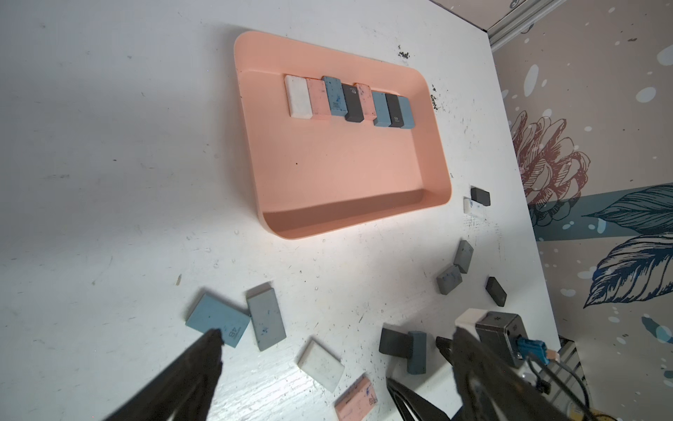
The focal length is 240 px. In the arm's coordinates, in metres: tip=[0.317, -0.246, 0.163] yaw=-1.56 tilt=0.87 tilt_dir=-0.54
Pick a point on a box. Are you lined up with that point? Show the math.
Box: pixel (328, 175)
Where the gripper would land if lowered vertically: (253, 301)
Offset right in the image: about 0.077 m
Offset up in the image: about 0.126 m
Image right, in the arm's axes = (cos(yaw), sin(yaw)) = (cos(-1.56), sin(-1.56)) = (0.011, -1.000)
Image up, in the arm's axes = (-sin(yaw), cos(yaw)) = (1.000, 0.011)
Move = offset right * image right + offset up * image up = 0.077 * (0.011, -1.000) + 0.126 * (1.000, 0.011) = (0.127, -0.076) m
Goal = tip + move = (0.317, -0.246) + (0.127, -0.076) = (0.444, -0.322) m
Distance to move = sqrt(0.127^2 + (-0.076)^2) = 0.148 m
Lined up (within 0.02 m)? 0.148 >= 0.02, so no
